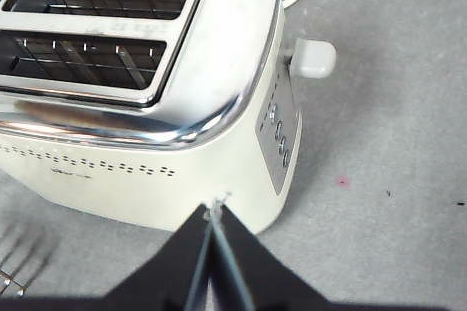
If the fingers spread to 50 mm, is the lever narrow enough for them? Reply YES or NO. YES
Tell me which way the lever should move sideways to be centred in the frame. left
